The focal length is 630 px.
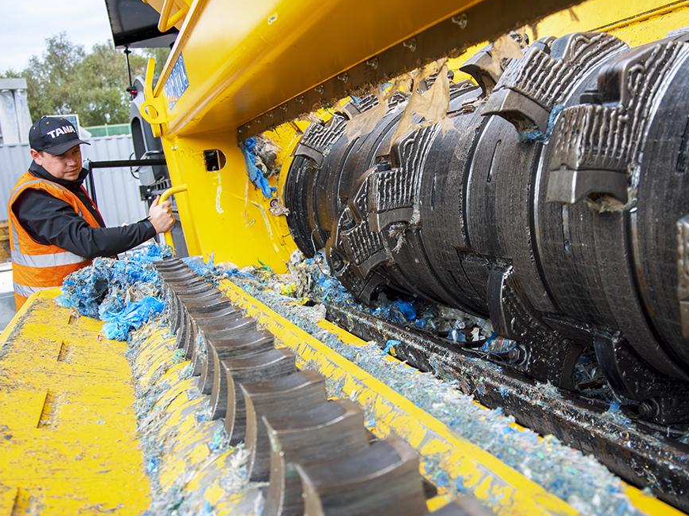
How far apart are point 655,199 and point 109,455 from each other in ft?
3.86

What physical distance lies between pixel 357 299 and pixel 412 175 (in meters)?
0.79

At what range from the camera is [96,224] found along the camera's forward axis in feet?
12.0

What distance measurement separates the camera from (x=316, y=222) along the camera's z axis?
290 centimetres

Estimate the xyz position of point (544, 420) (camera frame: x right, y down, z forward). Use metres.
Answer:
(0.43, 0.35, 1.34)

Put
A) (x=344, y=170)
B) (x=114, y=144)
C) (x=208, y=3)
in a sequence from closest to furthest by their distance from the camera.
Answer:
(x=208, y=3), (x=344, y=170), (x=114, y=144)

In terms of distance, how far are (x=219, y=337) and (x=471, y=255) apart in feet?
2.17

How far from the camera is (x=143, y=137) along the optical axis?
5.55 metres

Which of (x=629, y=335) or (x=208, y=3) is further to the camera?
(x=208, y=3)

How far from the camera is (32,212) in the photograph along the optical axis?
125 inches

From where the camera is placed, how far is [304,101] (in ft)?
6.67

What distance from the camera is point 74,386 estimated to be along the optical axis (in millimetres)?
1803

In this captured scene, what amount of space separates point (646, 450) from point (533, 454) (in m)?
0.28

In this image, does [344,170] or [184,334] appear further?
[344,170]

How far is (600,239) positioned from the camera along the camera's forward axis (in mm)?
1102

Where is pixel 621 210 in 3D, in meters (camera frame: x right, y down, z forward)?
(0.47, -0.08, 1.04)

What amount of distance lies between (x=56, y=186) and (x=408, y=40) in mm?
2518

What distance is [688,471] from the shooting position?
3.31 ft

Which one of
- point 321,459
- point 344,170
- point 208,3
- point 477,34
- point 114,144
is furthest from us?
point 114,144

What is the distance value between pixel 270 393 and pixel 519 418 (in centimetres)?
69

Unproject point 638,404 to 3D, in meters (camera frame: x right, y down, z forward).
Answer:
(0.61, 0.31, 1.28)

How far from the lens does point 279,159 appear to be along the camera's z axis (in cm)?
327

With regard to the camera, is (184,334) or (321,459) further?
(184,334)
